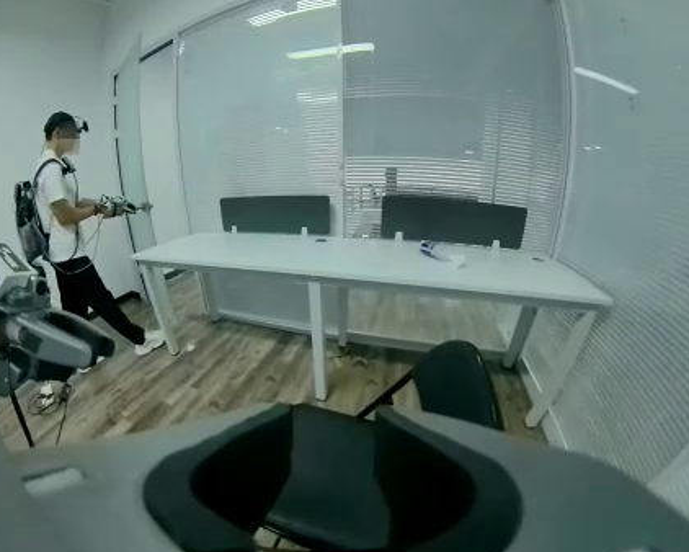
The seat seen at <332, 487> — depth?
I'd estimate 0.49 meters.
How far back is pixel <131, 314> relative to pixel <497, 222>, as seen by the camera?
I'd say 0.71 meters.
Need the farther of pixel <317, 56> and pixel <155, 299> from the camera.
My answer is pixel <155, 299>.
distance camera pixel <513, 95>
0.97 meters.
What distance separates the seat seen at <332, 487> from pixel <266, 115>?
Around 1.78 meters.
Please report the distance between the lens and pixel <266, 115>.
1.31 meters, roughly.
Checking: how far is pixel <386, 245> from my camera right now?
Estimated at 1.25 meters.
